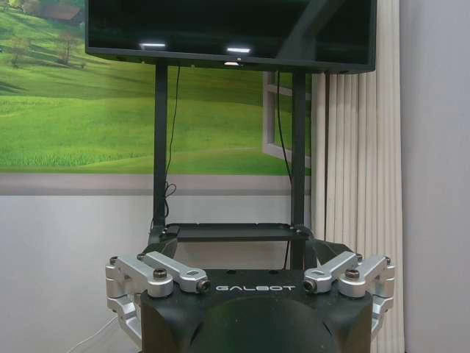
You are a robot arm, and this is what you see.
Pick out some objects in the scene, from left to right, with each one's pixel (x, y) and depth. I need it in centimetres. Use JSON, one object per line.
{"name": "black metal TV stand", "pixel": [294, 232], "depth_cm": 97.6}
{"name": "black television", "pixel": [332, 36], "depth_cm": 96.9}
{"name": "beige curtain", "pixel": [357, 201], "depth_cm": 111.3}

